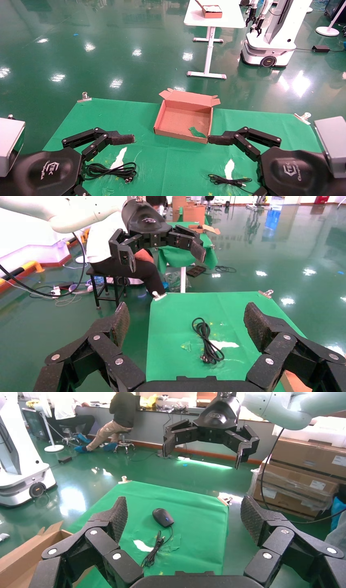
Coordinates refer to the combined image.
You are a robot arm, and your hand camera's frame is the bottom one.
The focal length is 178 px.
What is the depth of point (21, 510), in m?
1.91
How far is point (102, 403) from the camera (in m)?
3.48
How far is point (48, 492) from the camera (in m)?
2.21
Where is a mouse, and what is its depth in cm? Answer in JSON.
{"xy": [162, 516], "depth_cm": 70.9}
